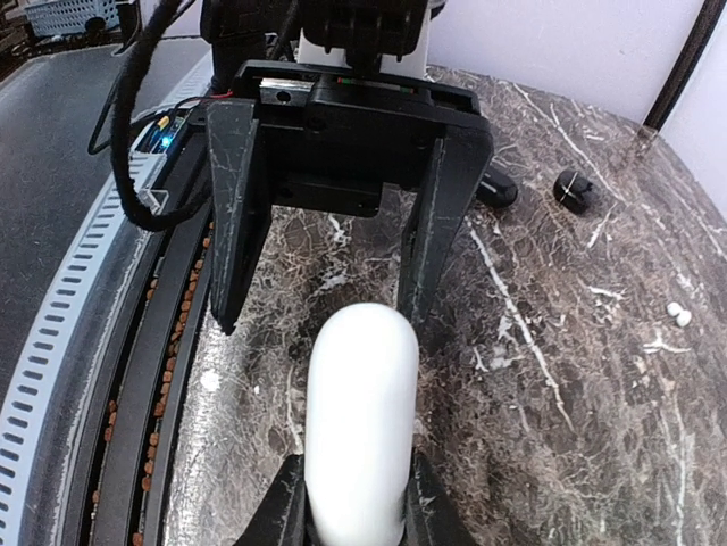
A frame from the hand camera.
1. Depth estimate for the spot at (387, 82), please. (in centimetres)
Approximately 14.5 cm
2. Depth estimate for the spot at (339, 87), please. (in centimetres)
Approximately 13.8 cm
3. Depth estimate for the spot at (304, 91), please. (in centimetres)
Approximately 14.4 cm
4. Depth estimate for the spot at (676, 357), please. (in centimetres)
Approximately 25.6 cm
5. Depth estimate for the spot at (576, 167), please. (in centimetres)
Approximately 41.0 cm
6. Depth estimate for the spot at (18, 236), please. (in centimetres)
Approximately 24.7 cm
